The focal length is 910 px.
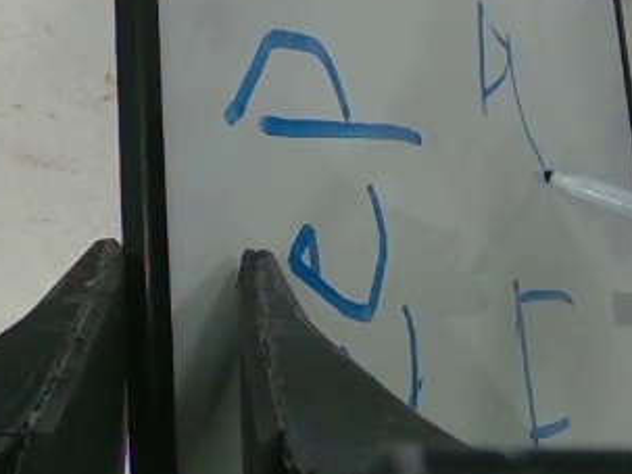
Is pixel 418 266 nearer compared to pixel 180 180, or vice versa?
pixel 180 180

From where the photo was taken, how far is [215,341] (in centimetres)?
13.6

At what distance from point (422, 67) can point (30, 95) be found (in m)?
0.237

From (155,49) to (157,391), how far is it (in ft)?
0.166

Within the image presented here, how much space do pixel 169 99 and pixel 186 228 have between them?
2.0cm

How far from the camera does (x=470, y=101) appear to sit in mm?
237

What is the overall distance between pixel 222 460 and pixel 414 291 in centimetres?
7.6

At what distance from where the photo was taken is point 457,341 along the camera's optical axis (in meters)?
0.214

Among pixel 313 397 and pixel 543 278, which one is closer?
pixel 313 397

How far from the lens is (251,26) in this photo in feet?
0.515

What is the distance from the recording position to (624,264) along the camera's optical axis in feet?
1.135

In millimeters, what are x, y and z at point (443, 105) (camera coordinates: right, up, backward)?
(30, 32, -221)

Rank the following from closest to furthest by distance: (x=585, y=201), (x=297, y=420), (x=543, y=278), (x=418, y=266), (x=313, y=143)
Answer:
1. (x=297, y=420)
2. (x=313, y=143)
3. (x=418, y=266)
4. (x=543, y=278)
5. (x=585, y=201)

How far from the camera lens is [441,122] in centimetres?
21.9

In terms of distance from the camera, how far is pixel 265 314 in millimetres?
111

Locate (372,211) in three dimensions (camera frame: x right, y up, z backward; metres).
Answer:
(0.011, 0.005, -0.186)

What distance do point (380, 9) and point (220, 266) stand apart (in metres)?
0.086

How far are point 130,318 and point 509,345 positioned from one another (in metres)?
0.139

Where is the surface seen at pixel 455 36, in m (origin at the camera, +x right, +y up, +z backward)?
(0.035, 0.051, -0.233)

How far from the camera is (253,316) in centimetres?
11.3

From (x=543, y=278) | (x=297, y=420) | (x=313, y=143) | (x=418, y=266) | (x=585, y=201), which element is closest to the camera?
(x=297, y=420)

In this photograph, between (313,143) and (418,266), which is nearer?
(313,143)

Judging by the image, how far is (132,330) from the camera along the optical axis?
4.83 inches
